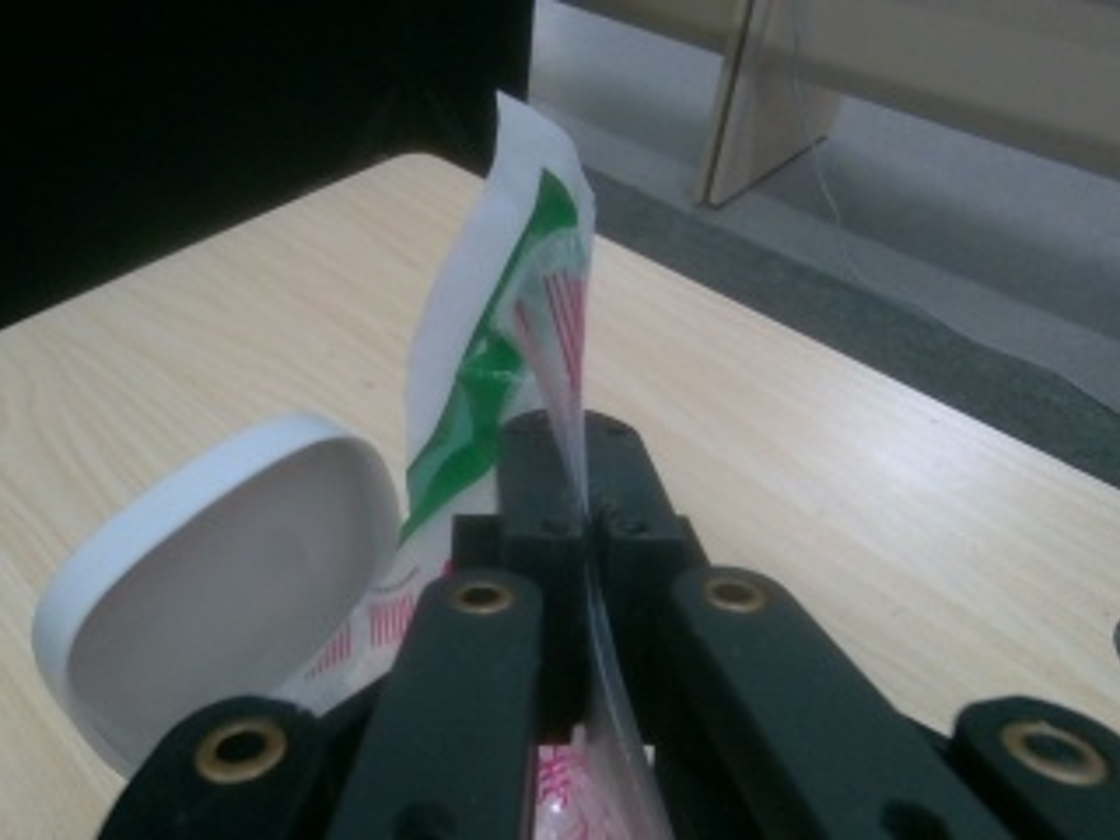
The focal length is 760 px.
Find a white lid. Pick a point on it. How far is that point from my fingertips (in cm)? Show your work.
Where the fingertips would meet: at (548, 464), depth ≈ 11.2 cm
White lid: at (194, 603), depth ≈ 14.3 cm
Forward = object depth − fingertip depth = 14.3 − 11.2 = 3.1 cm
Right of the fingertips ≈ -6.4 cm
Down from the fingertips ≈ 2.8 cm
Distance = √(forward² + right² + down²) = √(3.1² + (-6.4)² + 2.8²) = 7.6 cm
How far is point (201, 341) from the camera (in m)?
0.434
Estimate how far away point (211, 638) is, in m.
0.152
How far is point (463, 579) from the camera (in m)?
0.073
